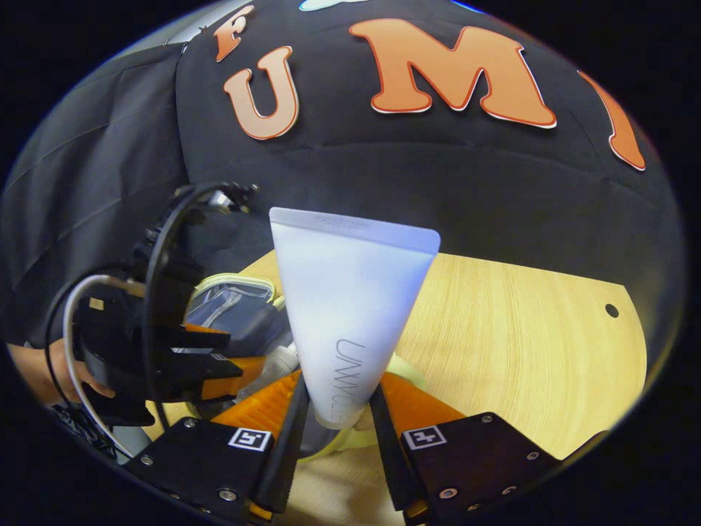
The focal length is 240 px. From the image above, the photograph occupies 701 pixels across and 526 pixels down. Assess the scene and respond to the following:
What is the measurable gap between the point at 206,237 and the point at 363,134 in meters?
0.69

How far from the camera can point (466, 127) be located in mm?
323

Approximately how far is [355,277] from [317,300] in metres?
0.02

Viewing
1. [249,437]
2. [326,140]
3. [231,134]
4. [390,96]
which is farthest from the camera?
[231,134]

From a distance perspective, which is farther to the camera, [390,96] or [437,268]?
[437,268]

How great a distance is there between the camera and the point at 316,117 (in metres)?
0.43

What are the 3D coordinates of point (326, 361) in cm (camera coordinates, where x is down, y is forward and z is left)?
(4.3, 8.3, 0.9)

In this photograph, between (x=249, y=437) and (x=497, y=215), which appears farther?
(x=497, y=215)

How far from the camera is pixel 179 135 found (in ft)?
1.85

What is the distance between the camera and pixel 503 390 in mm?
233

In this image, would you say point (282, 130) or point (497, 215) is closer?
point (497, 215)

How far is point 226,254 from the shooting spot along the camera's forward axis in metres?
0.80

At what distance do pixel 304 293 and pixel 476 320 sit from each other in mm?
394

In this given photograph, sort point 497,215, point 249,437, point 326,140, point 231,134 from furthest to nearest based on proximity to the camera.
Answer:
point 231,134, point 326,140, point 497,215, point 249,437

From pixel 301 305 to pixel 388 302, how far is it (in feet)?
0.09

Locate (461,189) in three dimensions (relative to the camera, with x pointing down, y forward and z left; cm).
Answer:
(-16.8, 41.8, -22.7)

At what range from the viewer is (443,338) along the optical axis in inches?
13.51

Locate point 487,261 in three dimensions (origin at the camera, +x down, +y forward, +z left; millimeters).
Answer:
(-5, 512, -340)

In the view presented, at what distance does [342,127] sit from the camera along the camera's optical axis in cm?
42.9

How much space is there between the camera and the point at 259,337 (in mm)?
322

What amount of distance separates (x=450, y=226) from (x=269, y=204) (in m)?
0.51

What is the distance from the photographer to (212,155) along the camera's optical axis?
0.60m

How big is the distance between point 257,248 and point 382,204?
1.571ft
